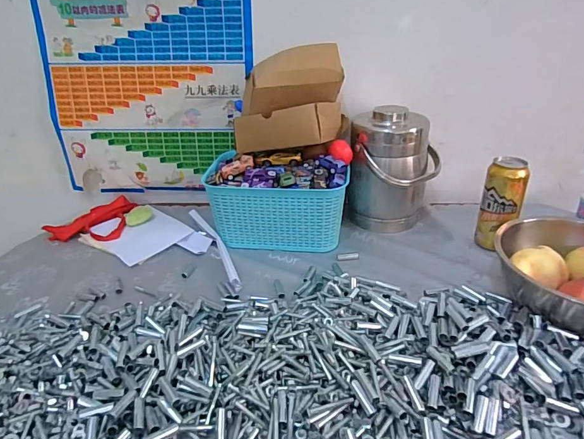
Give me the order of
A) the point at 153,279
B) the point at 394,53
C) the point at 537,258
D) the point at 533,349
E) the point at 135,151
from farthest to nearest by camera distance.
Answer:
the point at 135,151
the point at 394,53
the point at 153,279
the point at 537,258
the point at 533,349

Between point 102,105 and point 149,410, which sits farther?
point 102,105

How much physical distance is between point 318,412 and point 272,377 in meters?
0.07

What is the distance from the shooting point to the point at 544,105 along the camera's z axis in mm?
903

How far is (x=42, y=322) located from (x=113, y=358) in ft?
0.59

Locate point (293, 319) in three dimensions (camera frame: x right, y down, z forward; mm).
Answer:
(1, 142, 586)

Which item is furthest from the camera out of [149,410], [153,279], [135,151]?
[135,151]

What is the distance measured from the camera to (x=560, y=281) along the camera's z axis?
0.62 m

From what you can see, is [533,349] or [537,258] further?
[537,258]

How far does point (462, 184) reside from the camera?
956 millimetres

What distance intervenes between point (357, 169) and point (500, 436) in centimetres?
51.2

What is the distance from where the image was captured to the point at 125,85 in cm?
86.5

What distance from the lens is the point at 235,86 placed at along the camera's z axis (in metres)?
0.87

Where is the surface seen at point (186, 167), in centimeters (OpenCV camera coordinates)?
(-25.4, -12.4, 94.9)

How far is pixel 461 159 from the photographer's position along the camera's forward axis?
3.080 ft

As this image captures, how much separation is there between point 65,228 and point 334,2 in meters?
0.74

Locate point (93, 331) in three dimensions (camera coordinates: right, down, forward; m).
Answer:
(-0.289, 0.161, 0.577)

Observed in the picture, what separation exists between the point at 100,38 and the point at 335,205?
61.5cm

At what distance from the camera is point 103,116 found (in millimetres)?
892

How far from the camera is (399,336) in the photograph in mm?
549

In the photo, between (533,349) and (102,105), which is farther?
(102,105)

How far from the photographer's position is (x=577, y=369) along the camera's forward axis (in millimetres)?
509

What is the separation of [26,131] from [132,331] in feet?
2.30
